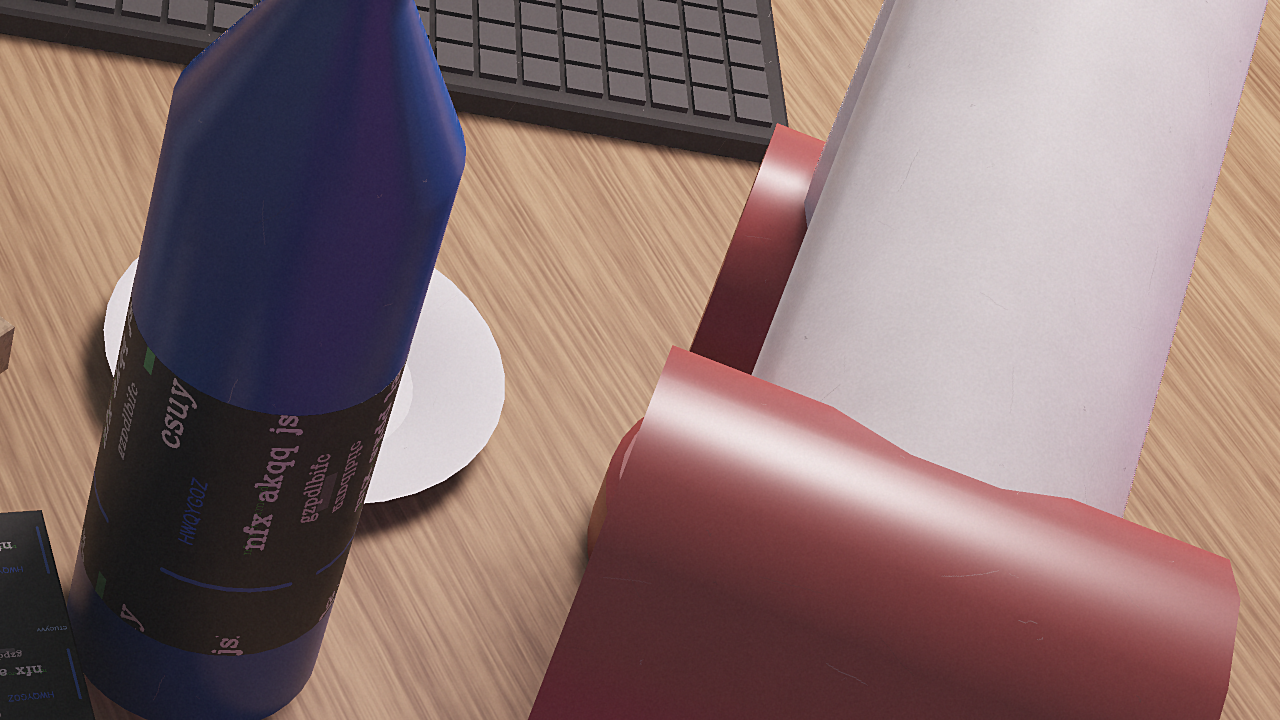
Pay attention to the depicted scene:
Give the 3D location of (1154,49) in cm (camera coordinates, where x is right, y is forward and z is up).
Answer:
(10.9, 62.9, 6.6)

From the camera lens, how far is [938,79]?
24.55 inches

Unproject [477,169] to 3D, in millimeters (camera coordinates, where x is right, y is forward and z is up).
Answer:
(-68, 1244, 80)

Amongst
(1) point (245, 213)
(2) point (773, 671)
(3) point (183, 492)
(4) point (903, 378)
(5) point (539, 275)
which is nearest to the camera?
(2) point (773, 671)

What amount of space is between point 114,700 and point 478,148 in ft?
1.129

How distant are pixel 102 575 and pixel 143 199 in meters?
0.246

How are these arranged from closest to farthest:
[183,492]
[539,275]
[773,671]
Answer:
[773,671]
[183,492]
[539,275]

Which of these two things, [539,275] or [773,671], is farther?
[539,275]

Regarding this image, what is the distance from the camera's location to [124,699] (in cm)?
99.5

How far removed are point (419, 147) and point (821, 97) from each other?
515 mm

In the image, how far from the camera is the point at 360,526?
1084 millimetres

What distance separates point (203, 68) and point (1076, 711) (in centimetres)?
41.7

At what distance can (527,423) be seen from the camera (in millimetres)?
1145

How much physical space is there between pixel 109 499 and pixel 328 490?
0.075m

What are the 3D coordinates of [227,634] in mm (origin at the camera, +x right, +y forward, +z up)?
(-134, 966, -89)

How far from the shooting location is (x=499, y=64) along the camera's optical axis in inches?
49.99

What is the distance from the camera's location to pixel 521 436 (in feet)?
3.736

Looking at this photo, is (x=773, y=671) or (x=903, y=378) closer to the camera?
(x=773, y=671)

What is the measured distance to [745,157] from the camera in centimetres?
129.2

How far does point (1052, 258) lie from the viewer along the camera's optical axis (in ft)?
1.938

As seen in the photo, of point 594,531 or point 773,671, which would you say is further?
point 594,531

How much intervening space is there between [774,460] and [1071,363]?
0.075 m

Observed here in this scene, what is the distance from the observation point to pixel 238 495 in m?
0.919
